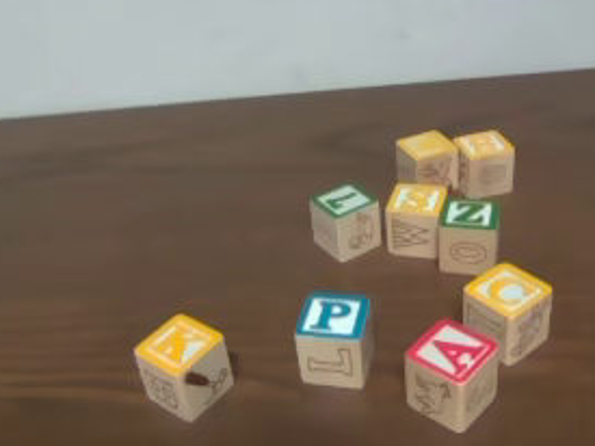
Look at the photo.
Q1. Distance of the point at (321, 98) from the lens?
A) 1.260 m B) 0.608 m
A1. B

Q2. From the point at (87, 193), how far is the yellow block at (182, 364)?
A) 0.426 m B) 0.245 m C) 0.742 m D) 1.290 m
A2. B

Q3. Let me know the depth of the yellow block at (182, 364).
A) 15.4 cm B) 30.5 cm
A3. B

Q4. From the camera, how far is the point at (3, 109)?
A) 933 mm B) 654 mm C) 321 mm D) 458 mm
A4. B

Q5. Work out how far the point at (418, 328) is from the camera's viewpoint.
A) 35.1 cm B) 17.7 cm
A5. A

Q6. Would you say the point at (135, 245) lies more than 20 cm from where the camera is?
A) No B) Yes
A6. B

